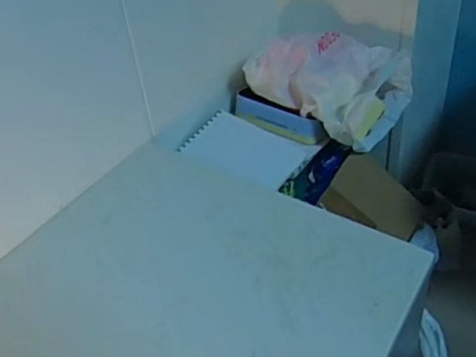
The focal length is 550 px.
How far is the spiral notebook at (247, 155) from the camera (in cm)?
102.6
